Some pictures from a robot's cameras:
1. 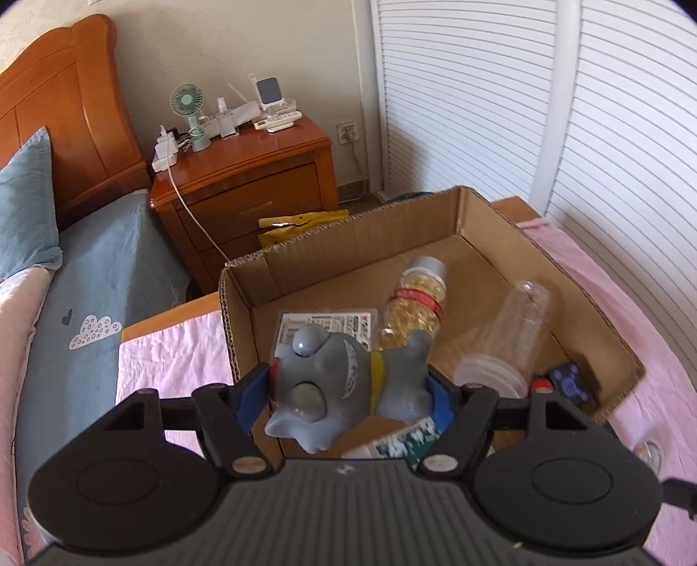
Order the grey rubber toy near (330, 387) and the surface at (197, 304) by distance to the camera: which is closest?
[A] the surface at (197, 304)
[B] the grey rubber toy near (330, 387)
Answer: [B]
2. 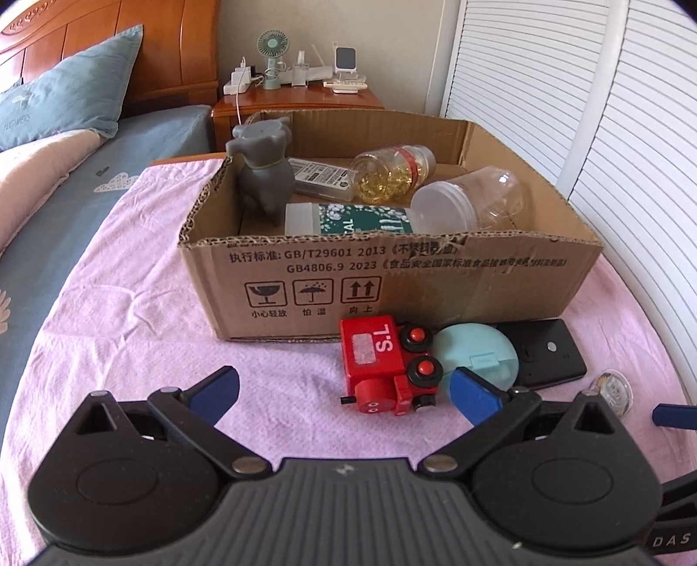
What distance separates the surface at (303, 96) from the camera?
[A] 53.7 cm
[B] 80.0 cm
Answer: [B]
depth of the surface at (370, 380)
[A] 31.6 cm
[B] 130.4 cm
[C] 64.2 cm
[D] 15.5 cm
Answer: [D]
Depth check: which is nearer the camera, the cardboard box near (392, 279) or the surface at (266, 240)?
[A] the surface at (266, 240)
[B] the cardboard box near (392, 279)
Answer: [A]
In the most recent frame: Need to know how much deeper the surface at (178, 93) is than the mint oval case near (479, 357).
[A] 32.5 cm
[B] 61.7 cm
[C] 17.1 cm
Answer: [B]
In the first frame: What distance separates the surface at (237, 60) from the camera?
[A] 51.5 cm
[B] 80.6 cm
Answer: [B]
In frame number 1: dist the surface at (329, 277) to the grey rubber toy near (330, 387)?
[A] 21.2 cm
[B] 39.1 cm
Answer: [A]
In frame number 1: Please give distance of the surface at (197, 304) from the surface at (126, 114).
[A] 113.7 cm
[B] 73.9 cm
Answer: [B]
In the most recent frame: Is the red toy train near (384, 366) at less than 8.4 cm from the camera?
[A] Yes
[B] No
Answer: [B]
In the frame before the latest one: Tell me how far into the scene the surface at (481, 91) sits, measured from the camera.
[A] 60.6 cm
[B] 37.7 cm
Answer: [A]
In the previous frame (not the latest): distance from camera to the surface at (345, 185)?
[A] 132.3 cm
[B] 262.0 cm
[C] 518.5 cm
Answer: [A]
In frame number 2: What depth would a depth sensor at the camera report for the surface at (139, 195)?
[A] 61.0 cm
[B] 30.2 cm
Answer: [B]
